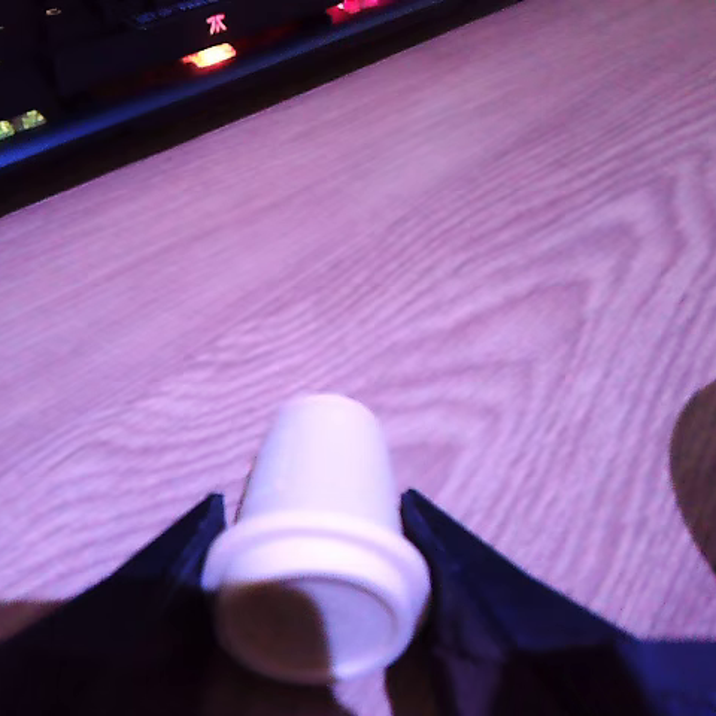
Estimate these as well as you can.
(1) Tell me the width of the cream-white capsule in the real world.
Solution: 3.2 cm
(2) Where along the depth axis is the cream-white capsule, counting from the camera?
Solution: 9.4 cm
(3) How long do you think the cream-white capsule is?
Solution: 4.5 cm
